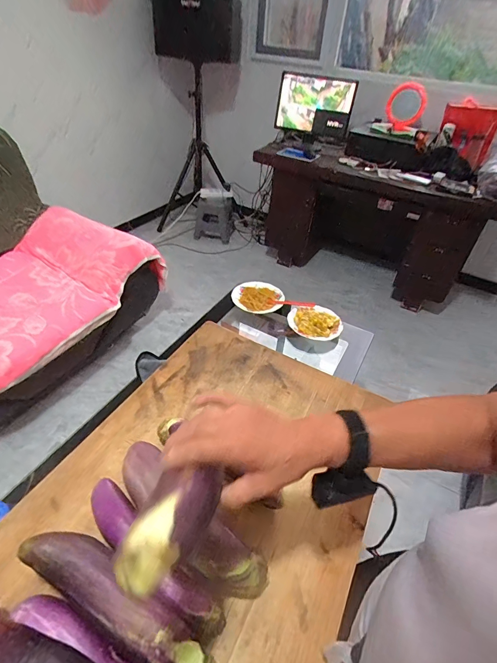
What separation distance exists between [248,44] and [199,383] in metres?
2.22

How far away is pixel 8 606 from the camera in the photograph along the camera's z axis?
1.320ft

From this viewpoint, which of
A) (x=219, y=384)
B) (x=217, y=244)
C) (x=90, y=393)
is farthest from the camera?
(x=217, y=244)

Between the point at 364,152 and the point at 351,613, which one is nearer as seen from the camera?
the point at 351,613

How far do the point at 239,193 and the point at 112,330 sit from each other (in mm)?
1566

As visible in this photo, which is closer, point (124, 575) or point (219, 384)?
point (124, 575)

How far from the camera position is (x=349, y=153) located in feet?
6.52

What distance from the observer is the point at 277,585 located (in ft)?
1.39

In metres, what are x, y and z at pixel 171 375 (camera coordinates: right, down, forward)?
(-0.144, 0.083, 0.644)

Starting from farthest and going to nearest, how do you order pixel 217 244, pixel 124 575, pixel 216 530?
pixel 217 244 > pixel 216 530 > pixel 124 575

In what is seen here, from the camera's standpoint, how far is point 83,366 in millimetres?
1562

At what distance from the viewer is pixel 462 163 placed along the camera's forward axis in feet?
6.25

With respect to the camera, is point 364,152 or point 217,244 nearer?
point 364,152

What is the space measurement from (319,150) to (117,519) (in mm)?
2225

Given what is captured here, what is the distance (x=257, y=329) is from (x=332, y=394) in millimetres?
762

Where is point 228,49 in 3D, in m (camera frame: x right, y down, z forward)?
(-0.112, -1.584, 1.945)

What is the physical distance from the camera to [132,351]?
1.69 meters

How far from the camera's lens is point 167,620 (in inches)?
13.94

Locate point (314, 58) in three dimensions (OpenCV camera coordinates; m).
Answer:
(0.397, -1.653, 2.090)

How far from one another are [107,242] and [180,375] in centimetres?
114.0

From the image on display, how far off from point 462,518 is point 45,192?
2661mm

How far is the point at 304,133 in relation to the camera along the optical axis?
2.03 metres

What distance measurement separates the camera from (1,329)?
4.003ft
